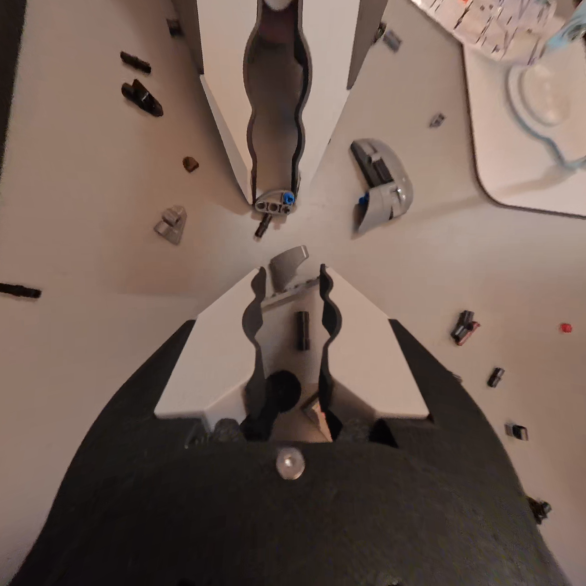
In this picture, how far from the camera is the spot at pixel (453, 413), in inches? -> 2.5 inches.
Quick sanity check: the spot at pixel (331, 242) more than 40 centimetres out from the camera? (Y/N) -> N.
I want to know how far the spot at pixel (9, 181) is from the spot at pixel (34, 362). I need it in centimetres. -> That's roughly 9.7 centimetres.
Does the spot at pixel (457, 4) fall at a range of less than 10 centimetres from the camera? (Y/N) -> N.
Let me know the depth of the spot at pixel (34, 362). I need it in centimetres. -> The depth is 12.4 centimetres.
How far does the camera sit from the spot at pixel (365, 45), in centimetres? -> 11.4 centimetres or so.
